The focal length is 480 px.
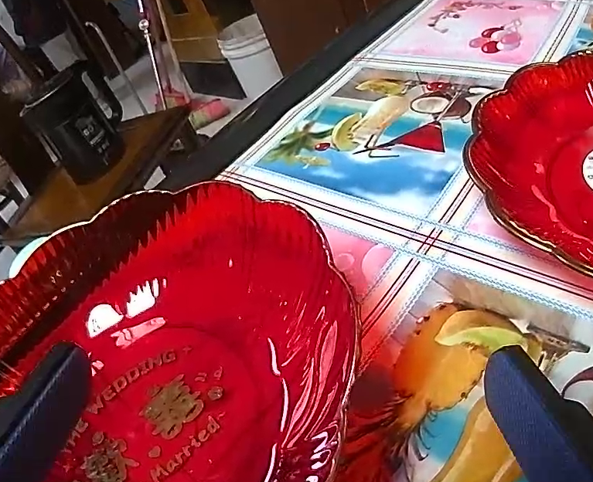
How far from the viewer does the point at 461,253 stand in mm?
189

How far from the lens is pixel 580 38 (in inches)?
10.65

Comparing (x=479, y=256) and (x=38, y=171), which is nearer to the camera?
(x=479, y=256)

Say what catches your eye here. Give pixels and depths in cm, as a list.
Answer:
- tabletop (447, 39): 32.7 cm

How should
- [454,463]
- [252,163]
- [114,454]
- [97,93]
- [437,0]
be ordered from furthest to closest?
[97,93]
[437,0]
[252,163]
[114,454]
[454,463]

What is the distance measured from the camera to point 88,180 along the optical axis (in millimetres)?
986

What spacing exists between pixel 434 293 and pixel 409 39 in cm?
24.6

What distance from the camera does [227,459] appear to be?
0.517ft

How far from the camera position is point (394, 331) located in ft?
0.57

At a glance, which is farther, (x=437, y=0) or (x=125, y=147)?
(x=125, y=147)

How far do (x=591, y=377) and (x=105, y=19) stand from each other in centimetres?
375.9

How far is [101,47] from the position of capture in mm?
3057

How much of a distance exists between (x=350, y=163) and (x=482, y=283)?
0.11m

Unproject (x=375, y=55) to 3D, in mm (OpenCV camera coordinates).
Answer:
(61, -143, 344)

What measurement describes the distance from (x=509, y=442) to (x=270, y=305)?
0.12 metres

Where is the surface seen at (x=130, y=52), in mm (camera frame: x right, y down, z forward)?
(-1241, -1405, 3209)

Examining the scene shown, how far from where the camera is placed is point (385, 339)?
0.571 feet

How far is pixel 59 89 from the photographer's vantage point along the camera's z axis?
0.88 m
